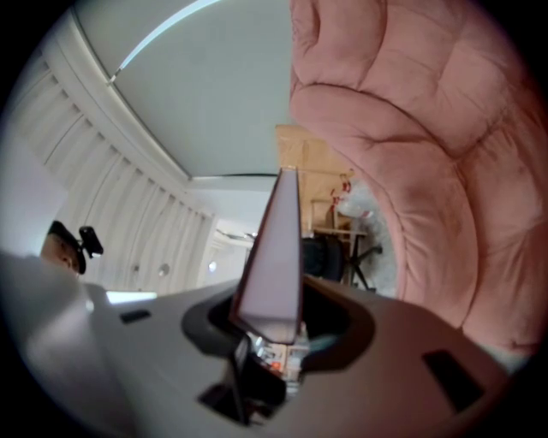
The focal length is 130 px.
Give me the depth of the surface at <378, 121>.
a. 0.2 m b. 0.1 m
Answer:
a. 0.2 m
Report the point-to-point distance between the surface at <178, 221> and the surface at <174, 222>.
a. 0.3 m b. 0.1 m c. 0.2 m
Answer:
b. 0.1 m
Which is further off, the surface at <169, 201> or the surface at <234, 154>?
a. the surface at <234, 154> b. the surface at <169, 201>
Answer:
b. the surface at <169, 201>
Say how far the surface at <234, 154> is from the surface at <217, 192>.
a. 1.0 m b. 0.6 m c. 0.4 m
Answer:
b. 0.6 m
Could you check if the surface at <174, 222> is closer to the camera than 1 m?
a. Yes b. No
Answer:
b. No
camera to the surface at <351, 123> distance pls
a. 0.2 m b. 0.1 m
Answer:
a. 0.2 m
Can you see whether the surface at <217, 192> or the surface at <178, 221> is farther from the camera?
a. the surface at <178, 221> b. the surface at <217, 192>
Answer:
a. the surface at <178, 221>
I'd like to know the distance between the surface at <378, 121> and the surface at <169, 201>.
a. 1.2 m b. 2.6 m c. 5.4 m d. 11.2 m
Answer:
b. 2.6 m
